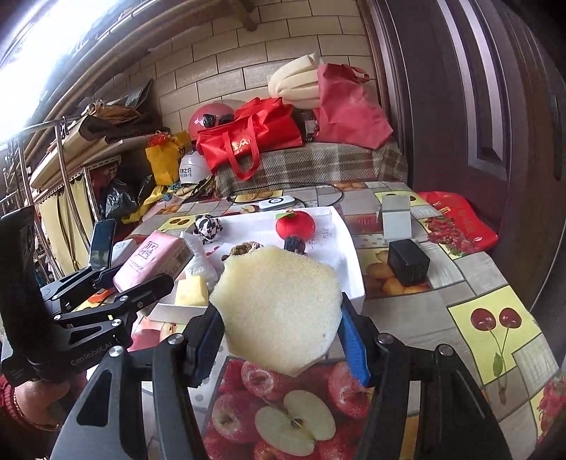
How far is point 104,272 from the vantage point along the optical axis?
5.92 inches

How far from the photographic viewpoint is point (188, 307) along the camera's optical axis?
22.7cm

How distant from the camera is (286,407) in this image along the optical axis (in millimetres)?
151

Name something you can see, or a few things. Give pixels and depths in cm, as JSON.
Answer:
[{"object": "red plush apple", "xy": [295, 225], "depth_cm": 36.6}, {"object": "yellow sponge block", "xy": [191, 290], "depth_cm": 26.5}, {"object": "pale yellow sponge", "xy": [279, 304], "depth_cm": 10.4}, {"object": "black box", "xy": [409, 262], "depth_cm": 24.4}, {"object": "grey stand", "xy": [396, 218], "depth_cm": 34.9}, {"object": "tray", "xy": [350, 255], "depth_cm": 28.3}]

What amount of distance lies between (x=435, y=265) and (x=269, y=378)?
0.280 meters

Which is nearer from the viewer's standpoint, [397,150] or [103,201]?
[397,150]

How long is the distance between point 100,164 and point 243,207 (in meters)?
0.985

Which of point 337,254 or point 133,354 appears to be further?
point 337,254

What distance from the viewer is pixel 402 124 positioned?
65.4 cm

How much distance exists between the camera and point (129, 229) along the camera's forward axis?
1085 millimetres

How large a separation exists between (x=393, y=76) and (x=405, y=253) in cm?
77.1

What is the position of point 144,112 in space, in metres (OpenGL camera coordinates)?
(-0.776, 0.725, -0.903)

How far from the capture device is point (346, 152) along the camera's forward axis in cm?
68.2

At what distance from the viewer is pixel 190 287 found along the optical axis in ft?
0.884

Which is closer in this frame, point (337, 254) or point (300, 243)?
point (300, 243)

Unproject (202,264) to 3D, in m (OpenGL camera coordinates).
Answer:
(-0.113, -0.036, -0.299)

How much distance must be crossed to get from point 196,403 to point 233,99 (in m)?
1.079

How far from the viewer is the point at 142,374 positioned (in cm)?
5.9
